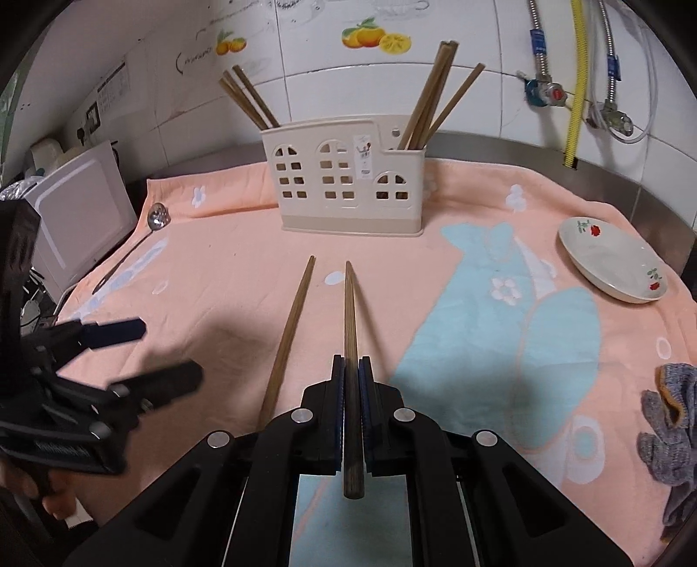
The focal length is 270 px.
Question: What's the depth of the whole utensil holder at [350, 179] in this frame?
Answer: 283mm

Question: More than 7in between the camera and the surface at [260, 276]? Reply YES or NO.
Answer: YES

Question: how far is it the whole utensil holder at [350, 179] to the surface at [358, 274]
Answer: 112mm

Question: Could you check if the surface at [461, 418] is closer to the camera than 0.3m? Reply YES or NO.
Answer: YES

